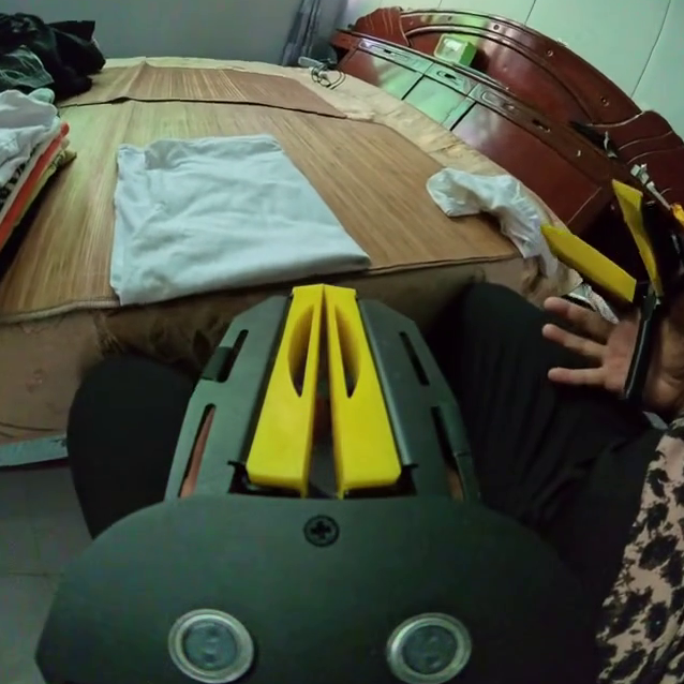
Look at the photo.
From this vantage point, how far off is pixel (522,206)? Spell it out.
twenty-three inches
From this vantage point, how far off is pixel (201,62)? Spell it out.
thirty-nine inches
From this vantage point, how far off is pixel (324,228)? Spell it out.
sixteen inches
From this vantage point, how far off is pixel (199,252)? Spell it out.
twelve inches
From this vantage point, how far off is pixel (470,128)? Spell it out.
thirty-seven inches
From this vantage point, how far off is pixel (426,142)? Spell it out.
thirty-seven inches
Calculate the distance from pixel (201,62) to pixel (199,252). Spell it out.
sixty-one inches
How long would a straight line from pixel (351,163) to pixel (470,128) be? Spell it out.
twenty-eight inches
